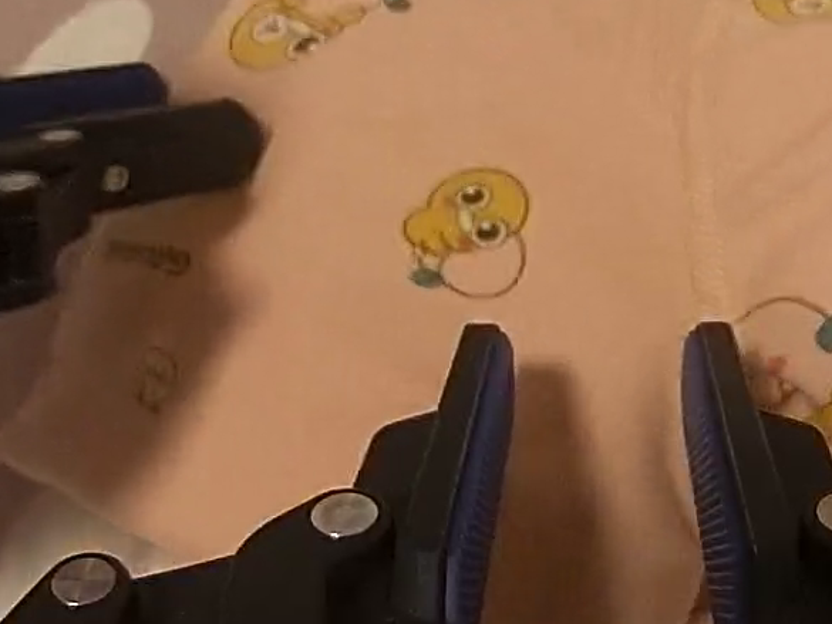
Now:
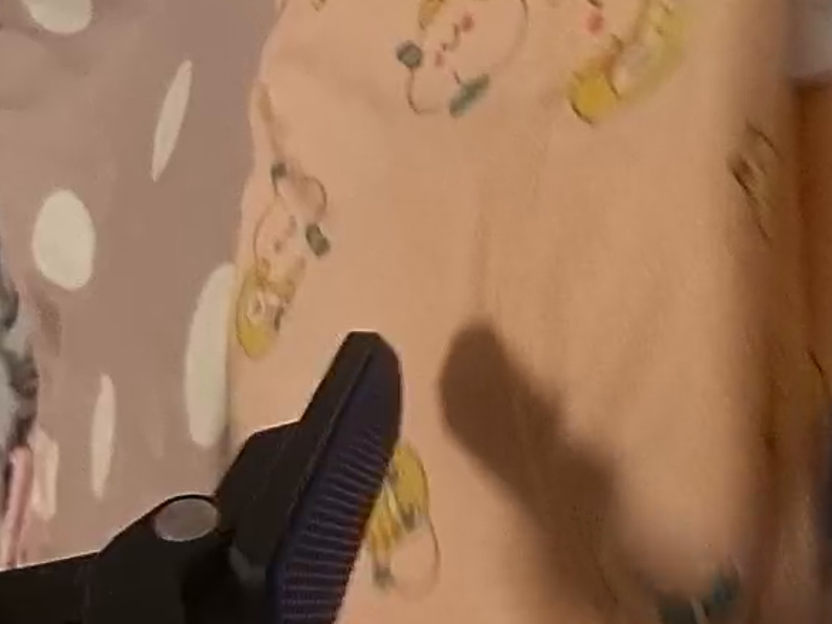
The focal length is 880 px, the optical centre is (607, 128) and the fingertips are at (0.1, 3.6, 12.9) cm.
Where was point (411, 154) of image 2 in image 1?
out of view
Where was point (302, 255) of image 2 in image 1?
[366, 3]
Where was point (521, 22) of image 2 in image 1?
out of view
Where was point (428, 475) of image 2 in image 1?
[531, 197]
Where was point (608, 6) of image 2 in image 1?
out of view
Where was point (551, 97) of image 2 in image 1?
out of view
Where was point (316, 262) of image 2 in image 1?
[386, 13]
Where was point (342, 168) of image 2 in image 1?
out of view
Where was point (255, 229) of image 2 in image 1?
out of view
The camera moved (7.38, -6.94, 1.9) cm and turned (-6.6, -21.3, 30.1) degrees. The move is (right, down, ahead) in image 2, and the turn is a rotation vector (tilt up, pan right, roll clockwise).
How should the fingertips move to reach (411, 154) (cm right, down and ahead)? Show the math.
Match in image 1: out of view, so can't triangulate
Depth by eye ≈ 17.5 cm
Right of the camera = (x - centre x) · depth / focal length = (411 - 607) · 17.5 / 880 = -3.9 cm
Down from the camera = (y - centre y) · depth / focal length = (154 - 128) · 17.5 / 880 = 0.5 cm
From the fingertips = (right, down, depth) - fingertips = (-3.9, 0.5, 17.5) - (0.1, 3.6, 12.9) = (-4.0, -3.1, 4.6) cm
Between the fingers? no
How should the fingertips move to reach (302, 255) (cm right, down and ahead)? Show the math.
Match in image 1: (366, 3)
Lens distortion: small
Without the rotation = (366, 3) rotated by (6.6, 21.3, -30.1) degrees = (629, -39)
Parallax in x = 629 - 302 = 327 px
Pixels from centre = 629 - 607 = 22 px
Depth = (focal length · move right - pixels from centre · move ahead) / parallax = (880 · 7.38 - 22 · 1.9) / 327 = (6494.4 - 41.8) / 327 = 6452.6 / 327 = 19.7 cm
Right of the camera ≈ -7.2 cm
Down from the camera ≈ 3.0 cm
From the fingertips = (right, down, depth) - fingertips = (-7.2, 3.0, 19.7) - (0.1, 3.6, 12.9) = (-7.3, -0.6, 6.8) cm
Between the fingers? no
